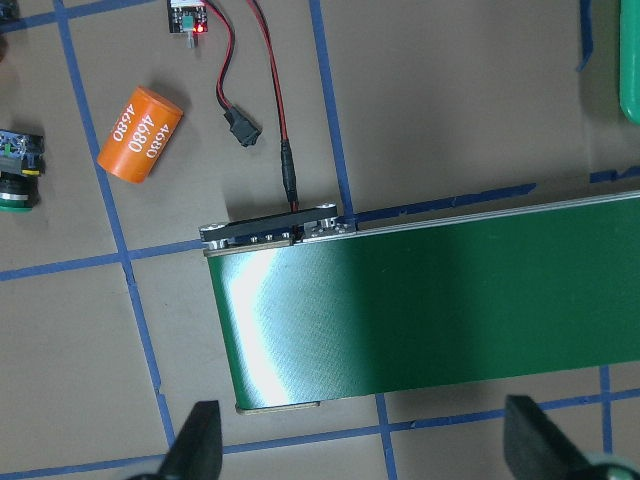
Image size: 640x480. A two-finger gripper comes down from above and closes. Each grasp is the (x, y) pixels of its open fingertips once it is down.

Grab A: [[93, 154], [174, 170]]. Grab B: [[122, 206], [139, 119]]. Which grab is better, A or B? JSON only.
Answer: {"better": "A", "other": "finger_hits_object"}

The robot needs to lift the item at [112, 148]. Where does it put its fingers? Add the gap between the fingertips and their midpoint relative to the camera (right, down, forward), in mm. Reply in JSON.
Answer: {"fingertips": [[120, 105], [182, 150]], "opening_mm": 72, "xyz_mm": [-164, -109, 444]}

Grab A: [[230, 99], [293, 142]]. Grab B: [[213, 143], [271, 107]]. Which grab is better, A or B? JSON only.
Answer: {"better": "B", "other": "slips"}

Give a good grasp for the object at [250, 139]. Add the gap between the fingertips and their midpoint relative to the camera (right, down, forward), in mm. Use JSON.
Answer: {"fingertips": [[226, 141], [255, 110]], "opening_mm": 42, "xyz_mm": [-80, -113, 453]}

